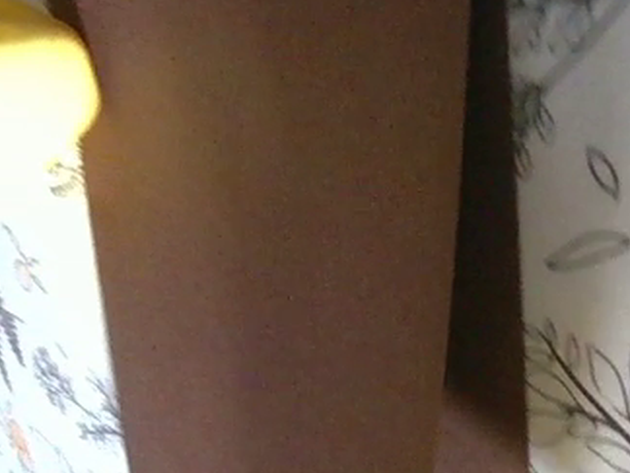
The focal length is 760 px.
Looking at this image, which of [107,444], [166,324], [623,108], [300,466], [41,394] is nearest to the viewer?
[623,108]

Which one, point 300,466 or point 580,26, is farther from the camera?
point 300,466

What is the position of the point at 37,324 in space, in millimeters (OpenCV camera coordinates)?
(-70, 22, 191)

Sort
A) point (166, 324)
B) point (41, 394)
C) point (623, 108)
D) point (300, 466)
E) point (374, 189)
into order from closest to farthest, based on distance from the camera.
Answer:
point (623, 108), point (374, 189), point (300, 466), point (166, 324), point (41, 394)

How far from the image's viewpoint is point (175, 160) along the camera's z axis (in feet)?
0.41

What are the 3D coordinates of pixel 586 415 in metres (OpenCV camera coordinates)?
(0.029, 0.019, 0.081)

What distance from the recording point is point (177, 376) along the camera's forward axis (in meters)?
0.14

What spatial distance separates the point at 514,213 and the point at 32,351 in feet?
0.51

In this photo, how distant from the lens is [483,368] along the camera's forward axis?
0.295ft

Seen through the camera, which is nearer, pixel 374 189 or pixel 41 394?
pixel 374 189

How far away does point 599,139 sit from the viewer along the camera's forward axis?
7.3 cm

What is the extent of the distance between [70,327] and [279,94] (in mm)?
99

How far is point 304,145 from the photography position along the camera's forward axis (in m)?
0.10

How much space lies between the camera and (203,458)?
0.14 metres

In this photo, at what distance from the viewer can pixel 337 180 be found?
0.10 meters

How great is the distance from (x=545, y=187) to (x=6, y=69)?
0.280ft

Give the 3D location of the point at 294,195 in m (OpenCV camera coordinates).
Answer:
(-0.003, -0.005, 0.105)

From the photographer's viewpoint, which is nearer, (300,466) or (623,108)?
(623,108)

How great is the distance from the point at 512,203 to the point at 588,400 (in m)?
0.02

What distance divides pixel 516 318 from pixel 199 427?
76 millimetres

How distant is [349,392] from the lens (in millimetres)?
107

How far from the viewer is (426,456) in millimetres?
98

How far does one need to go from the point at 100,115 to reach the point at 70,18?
1.8 cm
